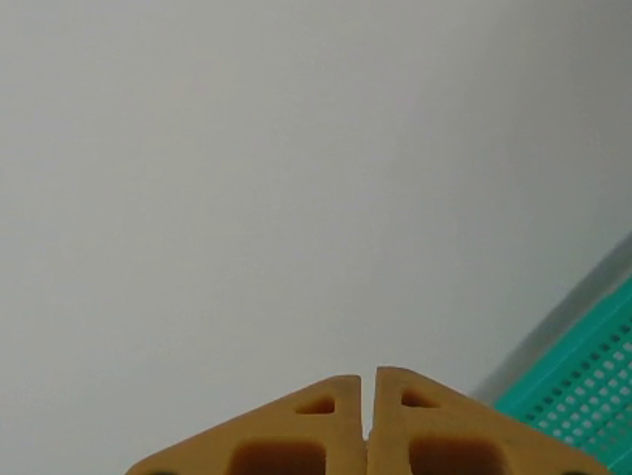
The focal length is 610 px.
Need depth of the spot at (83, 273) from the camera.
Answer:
51 cm
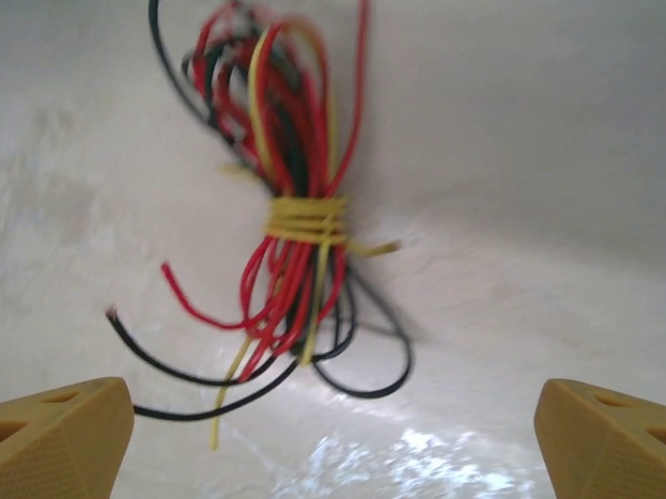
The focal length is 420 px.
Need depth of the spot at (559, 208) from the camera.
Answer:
18 cm
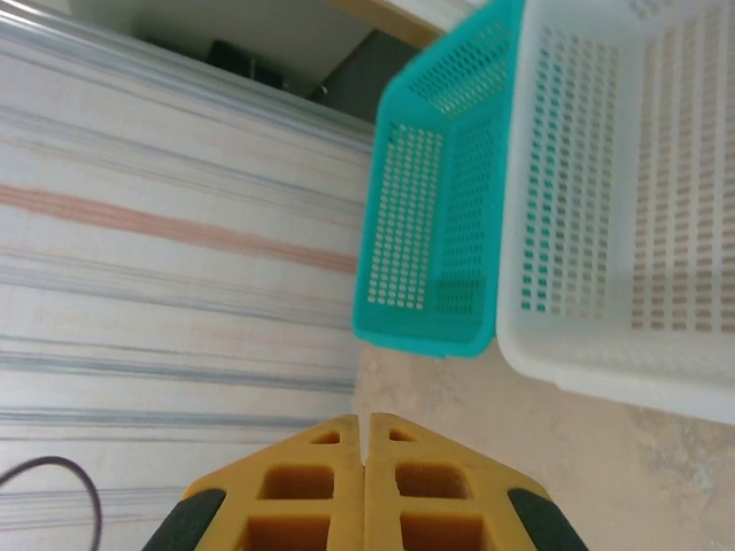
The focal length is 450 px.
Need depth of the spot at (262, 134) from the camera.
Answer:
78 cm
